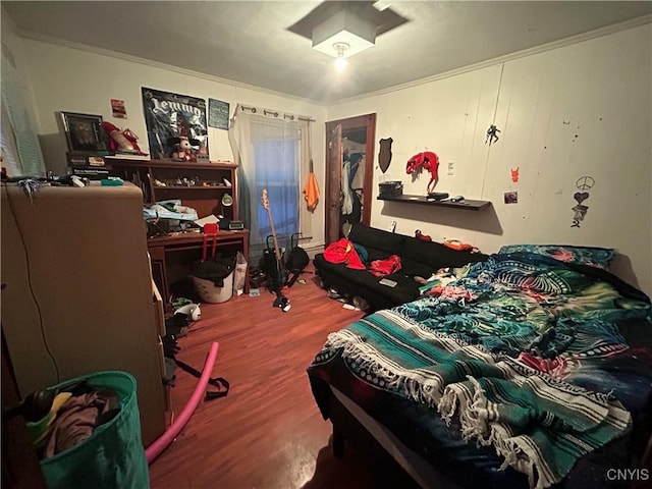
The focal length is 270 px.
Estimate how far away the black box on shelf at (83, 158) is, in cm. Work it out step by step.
Edges: (66, 159), (104, 160)
Actual span ≈ 32.0 cm
Span in pixels = √((104 − 66)² + (160 − 159)²) = 38 px
Depth = focal length × actual span / span in pixels = 270 × 32.0 / 38 = 227.4 cm
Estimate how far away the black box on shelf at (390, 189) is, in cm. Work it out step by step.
Edges: (378, 188), (403, 188)
Actual span ≈ 29.5 cm
Span in pixels = 403 − 378 = 25 px
Depth = focal length × actual span / span in pixels = 270 × 29.5 / 25 = 318.6 cm
